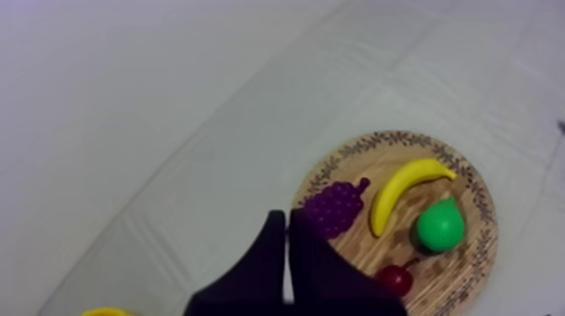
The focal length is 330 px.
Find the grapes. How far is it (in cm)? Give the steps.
Pixel: (334, 207)
Edges: (328, 185), (352, 223)
Span in pixels = sqrt((352 - 328)^2 + (223 - 185)^2) = 45 px
Actual span: about 6.7 cm
Depth = focal length * actual span / span in pixels = 330 * 6.7 / 45 = 49.1 cm
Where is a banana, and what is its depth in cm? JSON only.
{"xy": [394, 186], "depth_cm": 45.6}
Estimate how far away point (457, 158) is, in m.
0.482
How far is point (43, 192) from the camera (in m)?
0.430
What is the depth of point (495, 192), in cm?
44.5
